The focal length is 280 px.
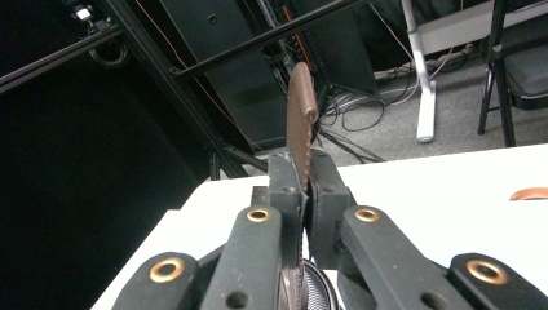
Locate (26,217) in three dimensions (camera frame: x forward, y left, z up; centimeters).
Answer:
(94.3, 83.5, -21.4)

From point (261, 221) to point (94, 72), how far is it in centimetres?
138.2

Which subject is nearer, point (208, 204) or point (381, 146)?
point (208, 204)

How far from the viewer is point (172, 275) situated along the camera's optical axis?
0.055 meters

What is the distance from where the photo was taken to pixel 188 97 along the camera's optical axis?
137.9 centimetres

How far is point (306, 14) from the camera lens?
0.910 metres

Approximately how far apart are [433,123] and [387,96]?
0.488m

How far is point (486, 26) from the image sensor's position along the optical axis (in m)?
1.188

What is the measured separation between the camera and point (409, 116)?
1456mm

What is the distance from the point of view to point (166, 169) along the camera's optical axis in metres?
1.430

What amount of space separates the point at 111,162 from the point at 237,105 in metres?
0.684

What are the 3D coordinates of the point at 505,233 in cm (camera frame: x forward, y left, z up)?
(23.4, -19.5, -6.6)

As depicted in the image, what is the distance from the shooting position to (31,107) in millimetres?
978

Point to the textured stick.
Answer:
(300,116)

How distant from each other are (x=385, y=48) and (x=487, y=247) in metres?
1.719

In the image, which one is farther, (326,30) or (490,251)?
(326,30)

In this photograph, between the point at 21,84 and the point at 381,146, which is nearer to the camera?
the point at 21,84

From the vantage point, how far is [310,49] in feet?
6.088
